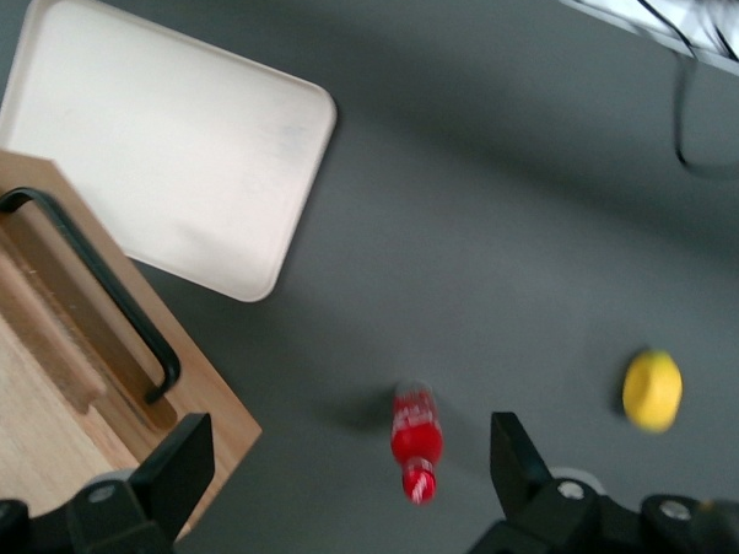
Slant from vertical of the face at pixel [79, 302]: 5 degrees
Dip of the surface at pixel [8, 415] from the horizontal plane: 13 degrees
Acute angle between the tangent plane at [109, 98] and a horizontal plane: 0 degrees
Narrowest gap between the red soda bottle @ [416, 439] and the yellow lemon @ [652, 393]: 22.0 cm
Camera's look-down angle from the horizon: 82 degrees
